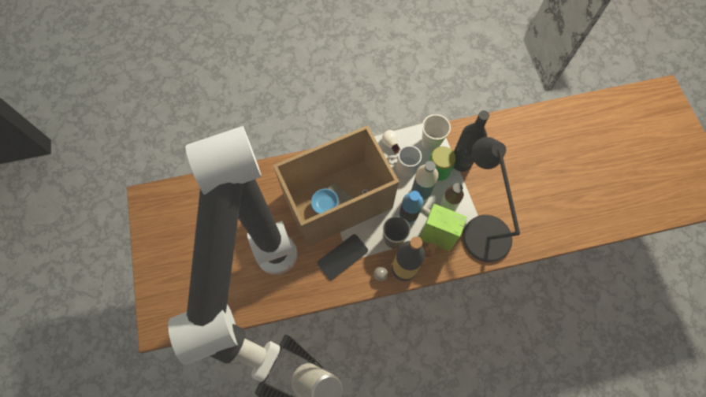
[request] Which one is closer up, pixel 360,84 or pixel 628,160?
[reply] pixel 628,160
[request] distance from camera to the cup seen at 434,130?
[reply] approx. 166 cm
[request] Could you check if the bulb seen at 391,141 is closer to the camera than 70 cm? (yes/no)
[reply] no
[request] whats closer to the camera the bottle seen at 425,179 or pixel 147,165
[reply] the bottle seen at 425,179
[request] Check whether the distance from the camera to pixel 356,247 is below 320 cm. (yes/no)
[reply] yes
